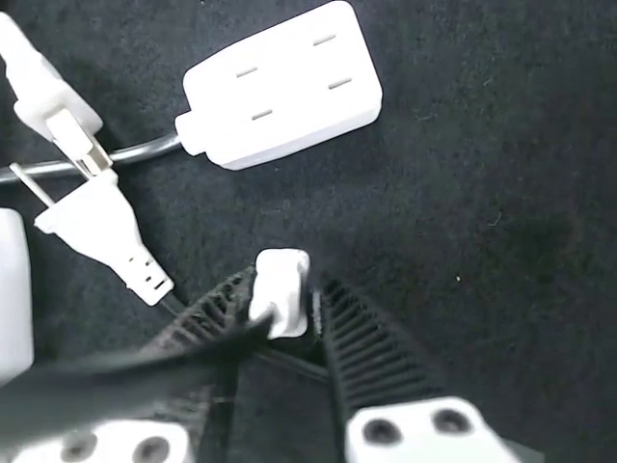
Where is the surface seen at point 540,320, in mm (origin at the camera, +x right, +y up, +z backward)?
(72, -29, -141)

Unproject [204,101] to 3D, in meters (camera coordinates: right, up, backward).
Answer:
(-0.032, 0.037, -0.123)

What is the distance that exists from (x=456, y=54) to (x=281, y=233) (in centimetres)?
7.9

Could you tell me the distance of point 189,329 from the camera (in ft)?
0.353

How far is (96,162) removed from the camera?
0.413 ft

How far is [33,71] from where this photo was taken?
11.9 cm

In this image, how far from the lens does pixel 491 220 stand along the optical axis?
0.140 metres

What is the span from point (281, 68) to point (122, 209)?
0.061 metres

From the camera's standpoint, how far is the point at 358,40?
119 mm

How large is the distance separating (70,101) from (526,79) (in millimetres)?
137

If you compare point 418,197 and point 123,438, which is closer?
point 123,438

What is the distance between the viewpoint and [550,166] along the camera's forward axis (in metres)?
0.140

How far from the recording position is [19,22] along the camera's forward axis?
139 mm

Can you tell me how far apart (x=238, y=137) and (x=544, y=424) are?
0.432ft

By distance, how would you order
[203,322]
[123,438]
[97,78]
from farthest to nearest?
[97,78] → [203,322] → [123,438]

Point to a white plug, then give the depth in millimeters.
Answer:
(281, 288), 123 millimeters

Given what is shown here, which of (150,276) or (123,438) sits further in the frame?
(150,276)

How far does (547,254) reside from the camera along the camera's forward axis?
0.462ft
